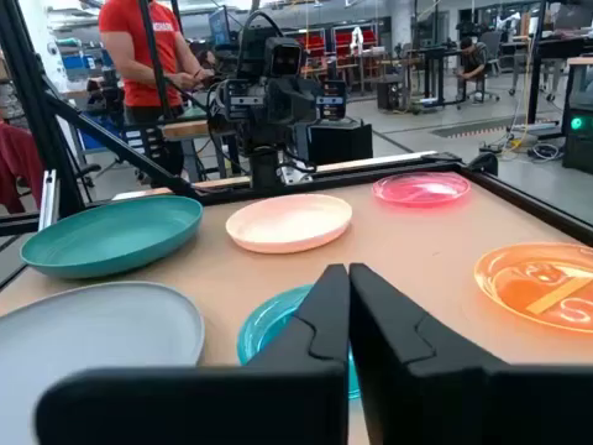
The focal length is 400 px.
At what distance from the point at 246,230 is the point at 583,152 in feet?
12.25

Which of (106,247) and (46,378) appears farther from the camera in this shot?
(106,247)

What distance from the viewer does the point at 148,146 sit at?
201.1 centimetres

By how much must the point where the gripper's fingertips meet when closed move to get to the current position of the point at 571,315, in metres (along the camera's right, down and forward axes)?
(0.230, 0.063, 0.237)

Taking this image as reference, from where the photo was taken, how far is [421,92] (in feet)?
17.39

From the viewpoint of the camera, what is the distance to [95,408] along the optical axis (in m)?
0.04

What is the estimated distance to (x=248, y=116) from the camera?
1.987 ft

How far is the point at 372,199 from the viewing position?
675 millimetres

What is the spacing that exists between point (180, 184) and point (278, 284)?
0.38 m

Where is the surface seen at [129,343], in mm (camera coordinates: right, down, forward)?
(-158, 114, 380)

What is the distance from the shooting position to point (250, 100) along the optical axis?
584mm

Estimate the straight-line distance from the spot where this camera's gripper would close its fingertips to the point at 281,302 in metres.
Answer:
0.30

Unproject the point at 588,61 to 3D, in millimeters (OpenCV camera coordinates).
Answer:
(2456, -1355, 3305)

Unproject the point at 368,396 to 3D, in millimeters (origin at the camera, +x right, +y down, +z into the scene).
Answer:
(15, 35, 80)

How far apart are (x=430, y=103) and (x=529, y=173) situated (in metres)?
2.12

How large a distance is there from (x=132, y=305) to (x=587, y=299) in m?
0.45

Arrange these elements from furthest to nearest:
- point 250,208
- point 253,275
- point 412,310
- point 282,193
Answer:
1. point 282,193
2. point 250,208
3. point 253,275
4. point 412,310

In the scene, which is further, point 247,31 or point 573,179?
point 573,179

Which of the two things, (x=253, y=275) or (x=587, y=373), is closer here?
(x=587, y=373)

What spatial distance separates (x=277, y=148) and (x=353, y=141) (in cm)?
228.3

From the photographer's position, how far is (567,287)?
1.257 ft

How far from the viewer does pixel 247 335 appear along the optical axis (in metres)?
0.36

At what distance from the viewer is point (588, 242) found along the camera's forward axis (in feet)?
1.52

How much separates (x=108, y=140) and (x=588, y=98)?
4.08 meters

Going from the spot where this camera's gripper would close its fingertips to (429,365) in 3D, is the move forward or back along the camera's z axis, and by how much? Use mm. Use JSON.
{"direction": "back", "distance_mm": 51}

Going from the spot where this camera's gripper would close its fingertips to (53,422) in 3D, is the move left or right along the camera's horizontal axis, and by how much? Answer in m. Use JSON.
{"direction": "left", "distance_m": 0.034}

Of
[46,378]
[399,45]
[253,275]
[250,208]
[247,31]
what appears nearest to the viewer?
[46,378]
